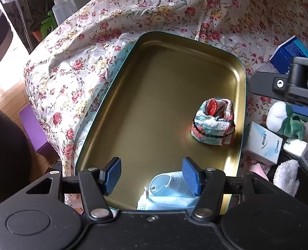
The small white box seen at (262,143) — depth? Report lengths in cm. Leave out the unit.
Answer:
24.8
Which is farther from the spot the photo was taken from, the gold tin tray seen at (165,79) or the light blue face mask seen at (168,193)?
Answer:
gold tin tray
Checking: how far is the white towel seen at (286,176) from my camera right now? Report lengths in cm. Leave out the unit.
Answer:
19.0
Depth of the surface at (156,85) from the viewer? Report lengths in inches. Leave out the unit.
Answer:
11.3
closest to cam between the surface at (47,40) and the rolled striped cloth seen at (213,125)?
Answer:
rolled striped cloth seen at (213,125)
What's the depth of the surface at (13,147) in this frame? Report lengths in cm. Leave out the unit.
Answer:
43.8
